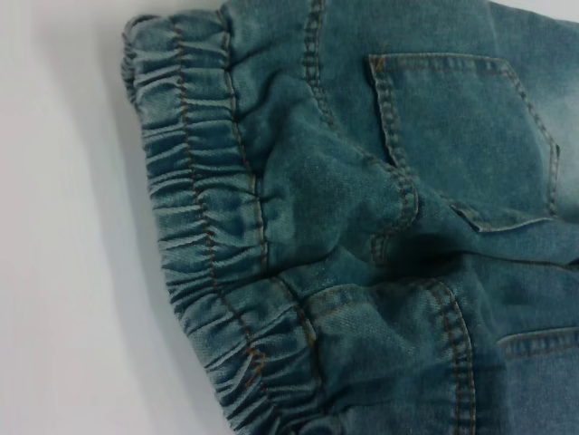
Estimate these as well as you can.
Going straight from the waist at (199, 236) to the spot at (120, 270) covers 3.3 cm.
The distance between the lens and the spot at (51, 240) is 20.6 cm.
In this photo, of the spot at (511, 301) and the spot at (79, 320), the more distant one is the spot at (511, 301).
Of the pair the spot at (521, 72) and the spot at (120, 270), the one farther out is the spot at (521, 72).
